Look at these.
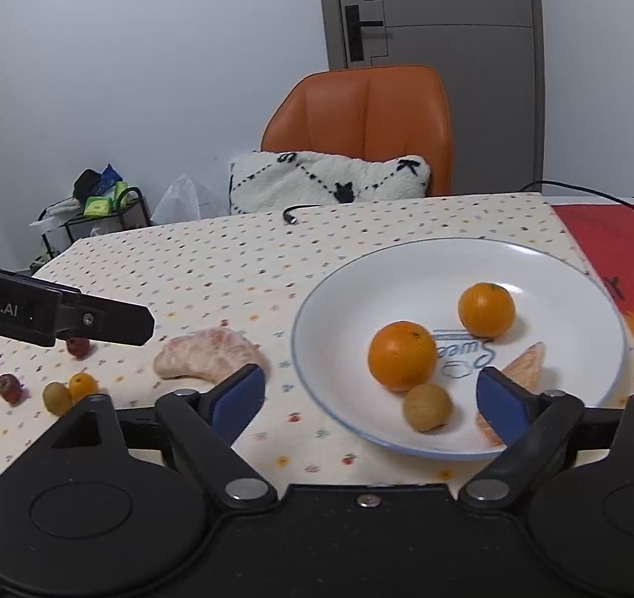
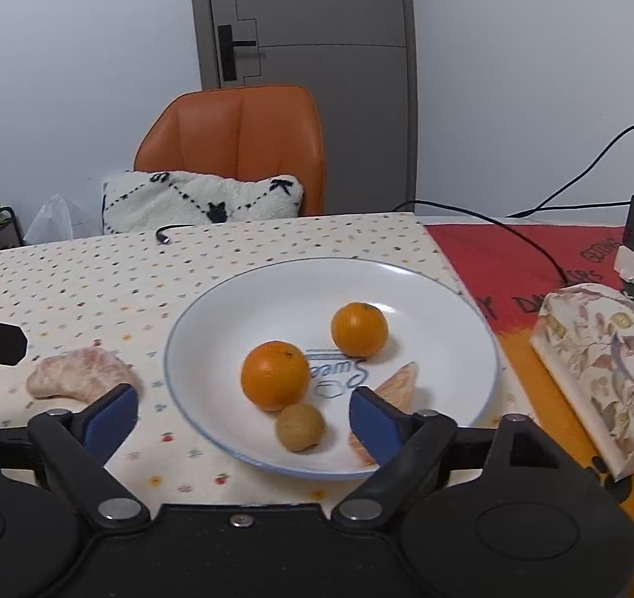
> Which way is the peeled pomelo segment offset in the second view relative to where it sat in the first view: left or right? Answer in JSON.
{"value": "left"}
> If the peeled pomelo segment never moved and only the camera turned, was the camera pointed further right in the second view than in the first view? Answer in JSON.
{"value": "yes"}
